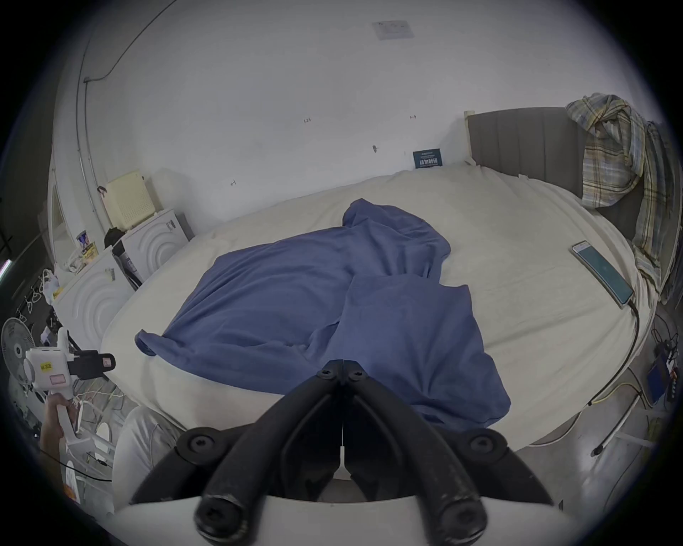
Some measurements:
Question: How far into the scene is point column 393, row 143, counting from the camera in cm? Round it.
Answer: 100

Question: How long would a straight line from point column 185, row 203 to point column 189, row 185 be in cm? Round it.
Answer: 19

Question: Give me the range from the camera to point column 314, row 188. Report lengths in cm. Round it.
Answer: 120

Question: does point column 185, row 203 sit closer to the lens than point column 201, row 250 does
Answer: Nope.

Question: Camera-to-point column 279, row 204 range in cm? Round it.
Answer: 114

Question: Depth reading at point column 189, row 185 in cm? Round it.
Answer: 121

